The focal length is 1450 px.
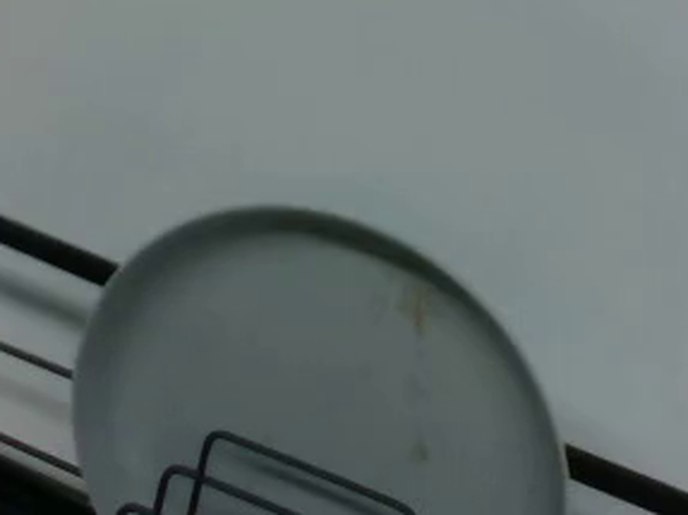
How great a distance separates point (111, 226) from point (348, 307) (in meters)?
0.179

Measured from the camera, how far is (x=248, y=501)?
0.536 m

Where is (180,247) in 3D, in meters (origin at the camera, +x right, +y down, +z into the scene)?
(-0.059, -0.003, 0.526)

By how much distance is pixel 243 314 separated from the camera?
526 mm

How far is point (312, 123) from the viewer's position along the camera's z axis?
58.6cm

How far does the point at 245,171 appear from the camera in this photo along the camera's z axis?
1.996 feet

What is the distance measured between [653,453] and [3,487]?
26.6 cm

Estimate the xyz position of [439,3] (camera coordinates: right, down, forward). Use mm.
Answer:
(36, -95, 544)

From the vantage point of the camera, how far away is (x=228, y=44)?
586 millimetres

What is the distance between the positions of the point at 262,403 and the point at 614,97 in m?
0.171

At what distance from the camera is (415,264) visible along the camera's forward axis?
1.608 feet

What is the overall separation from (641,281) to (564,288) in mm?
31

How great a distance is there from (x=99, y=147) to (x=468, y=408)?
0.224m

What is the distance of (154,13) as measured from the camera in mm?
594

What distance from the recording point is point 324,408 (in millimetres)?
526

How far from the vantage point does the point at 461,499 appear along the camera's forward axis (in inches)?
20.33

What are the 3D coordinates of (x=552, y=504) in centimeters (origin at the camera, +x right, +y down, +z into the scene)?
(7.1, 8.4, 49.7)

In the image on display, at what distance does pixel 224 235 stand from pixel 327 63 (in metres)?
0.095
